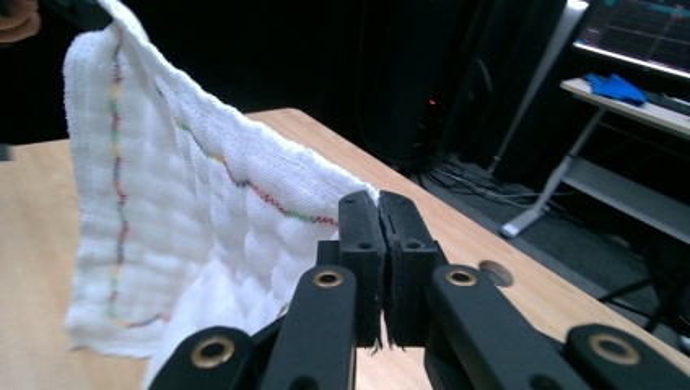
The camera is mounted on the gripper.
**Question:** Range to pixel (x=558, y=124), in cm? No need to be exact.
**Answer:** about 189 cm

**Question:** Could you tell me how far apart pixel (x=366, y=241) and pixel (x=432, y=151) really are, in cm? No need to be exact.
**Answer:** about 199 cm

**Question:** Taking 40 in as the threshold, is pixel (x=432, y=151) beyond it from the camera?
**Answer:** yes

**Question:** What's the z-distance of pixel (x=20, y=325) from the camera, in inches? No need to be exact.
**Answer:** about 12 in

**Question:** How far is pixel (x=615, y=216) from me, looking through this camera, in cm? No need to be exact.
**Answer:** about 188 cm

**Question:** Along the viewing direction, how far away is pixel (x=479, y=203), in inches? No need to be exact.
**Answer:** about 77 in

